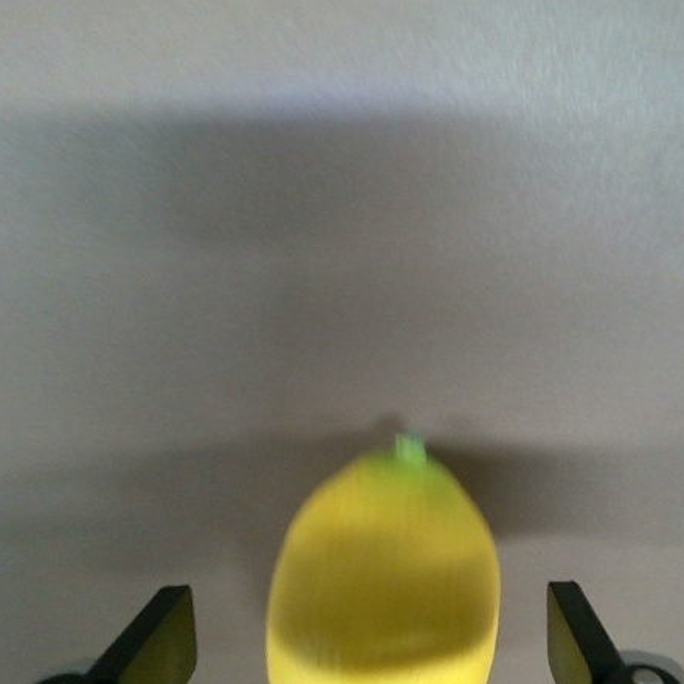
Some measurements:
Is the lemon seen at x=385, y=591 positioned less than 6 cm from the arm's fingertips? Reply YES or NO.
YES
